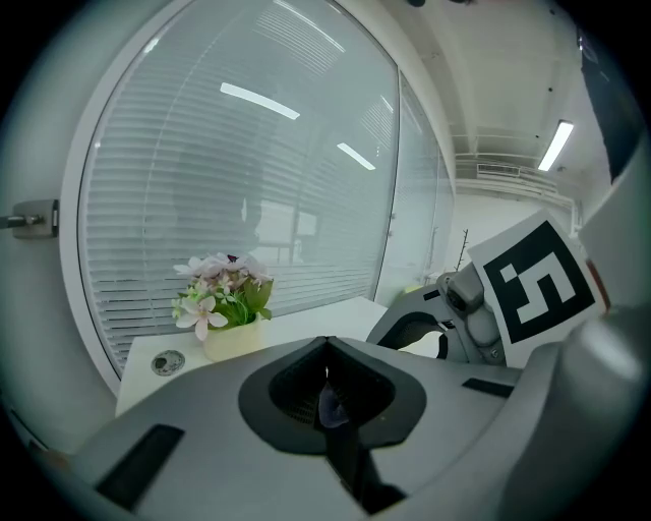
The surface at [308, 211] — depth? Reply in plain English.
I'd say 17.7 in.
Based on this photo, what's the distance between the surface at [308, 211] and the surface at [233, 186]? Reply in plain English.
I'd say 8.6 in.
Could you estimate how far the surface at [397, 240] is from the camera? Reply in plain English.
About 33.2 in.
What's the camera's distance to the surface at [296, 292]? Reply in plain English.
19.0 in, roughly.
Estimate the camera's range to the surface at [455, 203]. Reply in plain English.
The surface at [455, 203] sits about 98.1 in away.
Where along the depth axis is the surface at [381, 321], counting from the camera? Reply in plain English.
It's about 6.0 in away.
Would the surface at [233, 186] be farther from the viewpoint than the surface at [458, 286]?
Yep.
